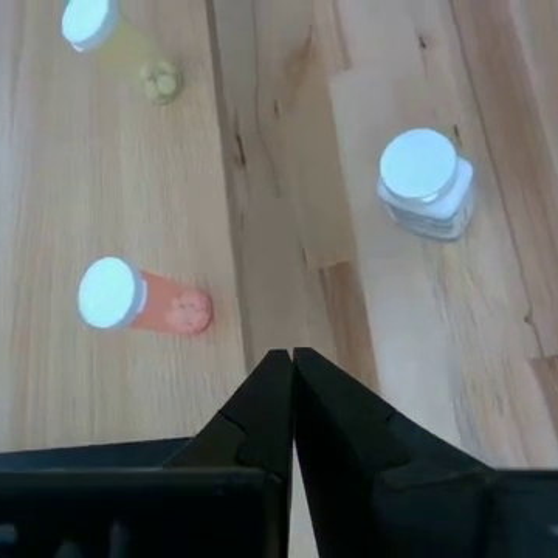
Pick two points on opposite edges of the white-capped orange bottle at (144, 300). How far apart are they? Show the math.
Actual size ≈ 2.1 cm
Edges: (143, 328), (147, 272)
Size in pixels = √((147 − 143)² + (328 − 272)²) = 56 px
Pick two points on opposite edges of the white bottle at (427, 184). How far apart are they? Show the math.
Actual size ≈ 5.2 cm
Edges: (378, 184), (471, 184)
Size in pixels = 471 − 378 = 93 px
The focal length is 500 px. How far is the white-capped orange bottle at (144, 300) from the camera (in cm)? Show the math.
Depth = focal length × actual size / size in pixels = 500 × 2.1 / 56 = 18.8 cm
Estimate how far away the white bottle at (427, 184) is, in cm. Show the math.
Depth = focal length × actual size / size in pixels = 500 × 5.2 / 93 = 28.0 cm
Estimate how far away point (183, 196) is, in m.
0.252
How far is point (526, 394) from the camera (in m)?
0.299
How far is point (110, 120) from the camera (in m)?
0.284
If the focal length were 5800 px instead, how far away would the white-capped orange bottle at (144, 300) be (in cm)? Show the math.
Depth = focal length × actual size / size in pixels = 5800 × 2.1 / 56 = 217.5 cm
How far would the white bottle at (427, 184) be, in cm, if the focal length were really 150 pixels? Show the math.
Depth = focal length × actual size / size in pixels = 150 × 5.2 / 93 = 8.4 cm
